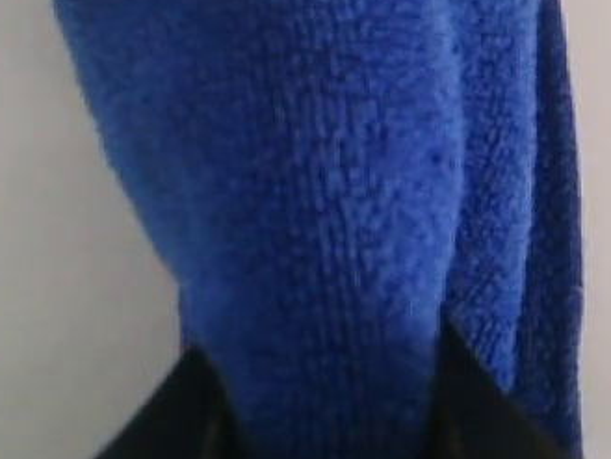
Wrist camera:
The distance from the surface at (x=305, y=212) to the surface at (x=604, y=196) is 0.08 m.
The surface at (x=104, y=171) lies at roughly 0.14 m from the camera.
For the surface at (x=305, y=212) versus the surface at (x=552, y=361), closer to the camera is the surface at (x=305, y=212).
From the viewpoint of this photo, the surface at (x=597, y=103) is 0.15 m away.
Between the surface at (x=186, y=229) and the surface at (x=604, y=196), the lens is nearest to the surface at (x=186, y=229).
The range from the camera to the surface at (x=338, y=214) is 0.09 m.
